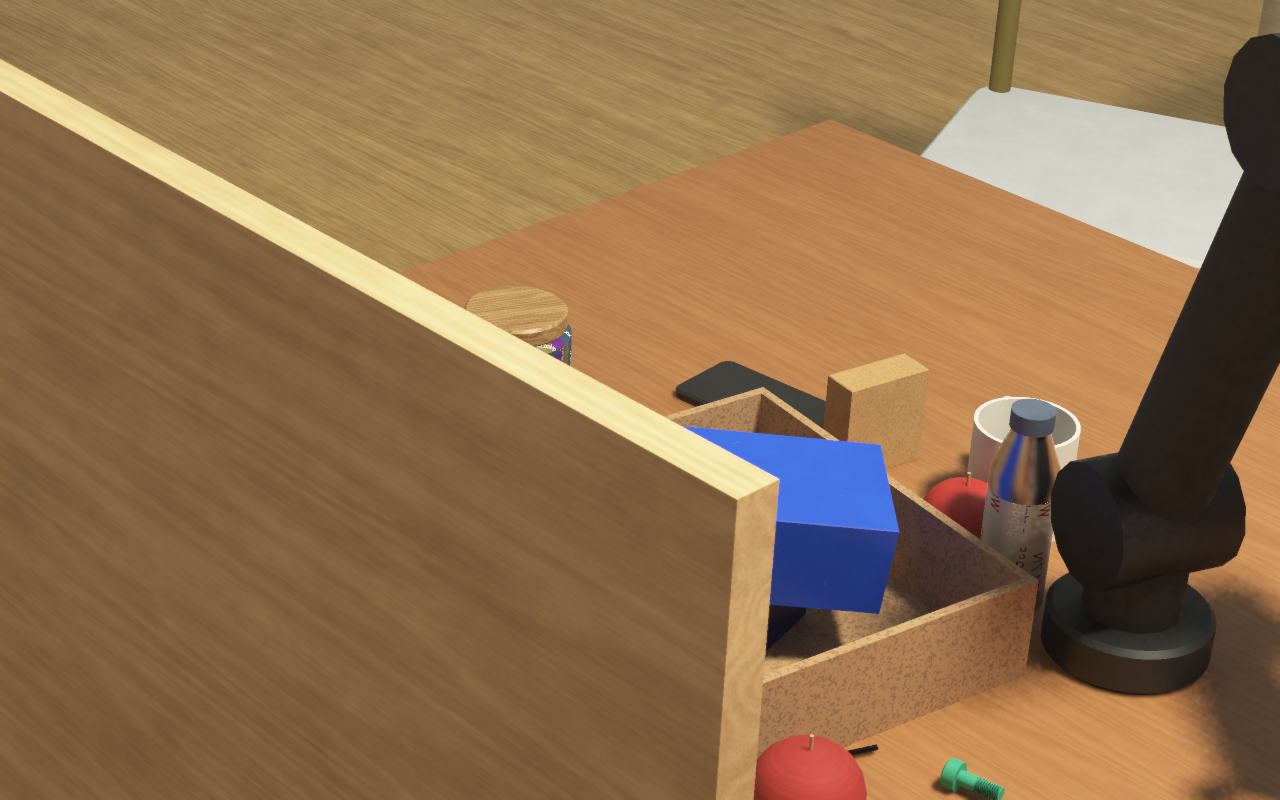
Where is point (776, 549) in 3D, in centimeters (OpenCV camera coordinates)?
(8.7, 9.5, 154.2)

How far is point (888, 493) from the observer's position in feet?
5.155

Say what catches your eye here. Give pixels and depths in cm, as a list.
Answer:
- box (880, 406): 179.9 cm
- bolt (967, 780): 148.2 cm

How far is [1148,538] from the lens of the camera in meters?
1.537

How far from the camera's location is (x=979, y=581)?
1.609 metres

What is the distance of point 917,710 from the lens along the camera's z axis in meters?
1.554

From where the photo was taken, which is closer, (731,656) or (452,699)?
(731,656)

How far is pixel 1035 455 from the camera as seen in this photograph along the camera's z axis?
161.3cm

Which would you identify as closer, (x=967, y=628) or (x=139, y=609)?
(x=139, y=609)

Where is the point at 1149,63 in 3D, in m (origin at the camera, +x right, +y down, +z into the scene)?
(0.950, -0.627, 4.512)

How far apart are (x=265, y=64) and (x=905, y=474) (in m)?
2.720

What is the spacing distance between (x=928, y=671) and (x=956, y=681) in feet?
0.102

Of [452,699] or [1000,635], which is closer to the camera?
[452,699]

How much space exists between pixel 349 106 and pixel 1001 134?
1.532 m

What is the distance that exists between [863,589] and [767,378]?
0.400 meters

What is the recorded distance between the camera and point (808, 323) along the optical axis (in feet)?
6.696

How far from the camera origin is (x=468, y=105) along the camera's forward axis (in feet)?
13.753

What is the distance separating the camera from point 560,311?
181.6cm
